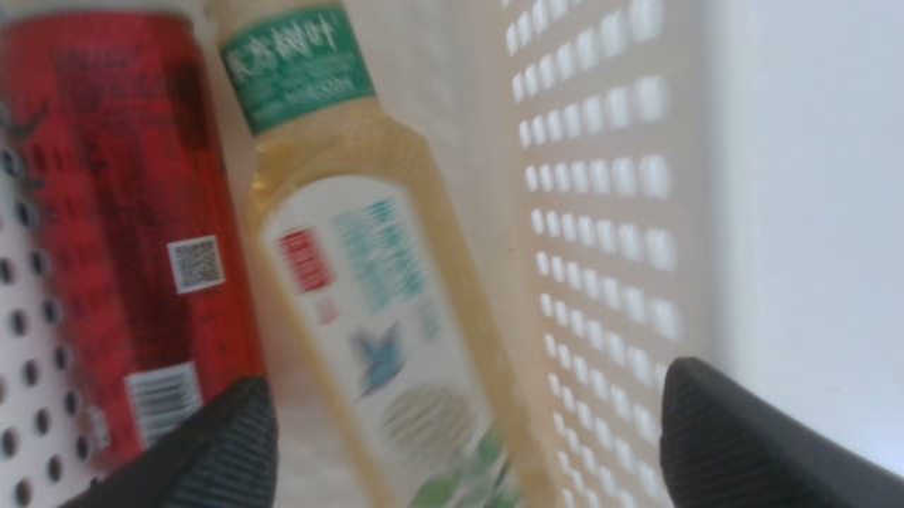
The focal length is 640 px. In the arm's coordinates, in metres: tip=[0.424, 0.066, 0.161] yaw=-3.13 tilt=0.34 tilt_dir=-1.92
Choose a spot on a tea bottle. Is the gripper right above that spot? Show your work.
Tea bottle: pixel (366, 311)
Going straight down, the gripper lands at: (440, 352)
Offset right in the picture: about -0.020 m
Offset up in the picture: about 0.013 m
Picture right, in the arm's axes = (cos(yaw), sin(yaw)) = (cos(-3.13), sin(-3.13)) = (-1.000, -0.012)
Picture up, in the arm's axes = (-sin(yaw), cos(yaw)) = (0.012, -1.000)
Move = offset right * picture right + offset up * picture up = -0.020 * (-1.000, -0.012) + 0.013 * (0.012, -1.000) = (0.020, -0.013) m
New position = tip + move = (0.424, 0.066) + (0.020, -0.013) = (0.444, 0.053) m
Distance to move = sqrt(0.020^2 + (-0.013)^2) = 0.024 m
Lined up (within 0.02 m)? 0.024 >= 0.02, so no
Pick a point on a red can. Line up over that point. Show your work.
Red can: pixel (115, 242)
Going straight down, the gripper lands at: (440, 352)
Offset right in the picture: about -0.089 m
Offset up in the picture: about 0.034 m
Picture right, in the arm's axes = (cos(yaw), sin(yaw)) = (cos(-3.13), sin(-3.13)) = (-1.000, -0.012)
Picture up, in the arm's axes = (-sin(yaw), cos(yaw)) = (0.012, -1.000)
Move = offset right * picture right + offset up * picture up = -0.089 * (-1.000, -0.012) + 0.034 * (0.012, -1.000) = (0.089, -0.033) m
New position = tip + move = (0.424, 0.066) + (0.089, -0.033) = (0.513, 0.033) m
Distance to move = sqrt(0.089^2 + (-0.033)^2) = 0.095 m
Already lined up (within 0.02 m)? 0.095 >= 0.02, so no
